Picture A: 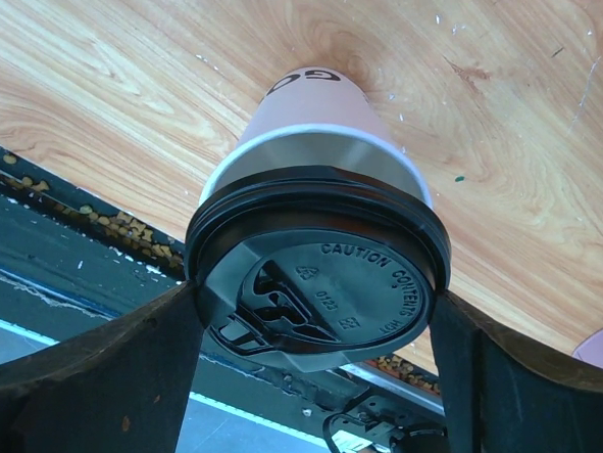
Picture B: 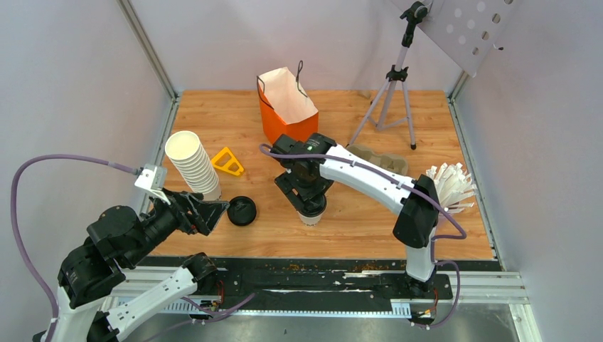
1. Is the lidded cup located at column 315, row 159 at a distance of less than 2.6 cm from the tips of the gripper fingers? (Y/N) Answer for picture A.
N.
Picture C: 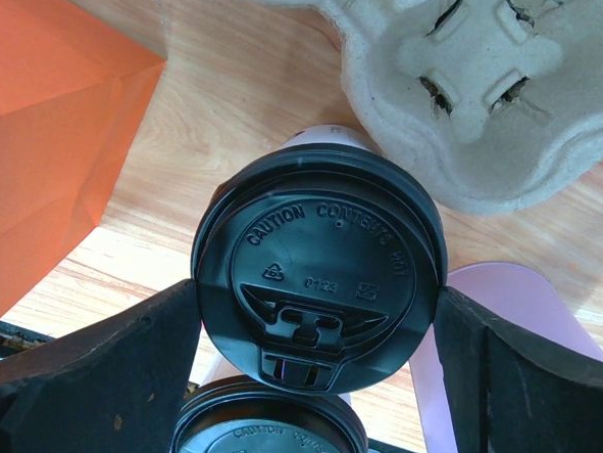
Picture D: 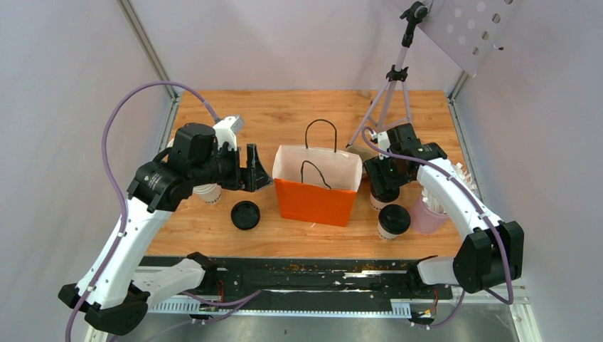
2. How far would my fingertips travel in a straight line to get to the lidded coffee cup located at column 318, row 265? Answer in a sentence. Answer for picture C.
The distance separating the lidded coffee cup located at column 318, row 265 from the fingertips is 1.8 cm.
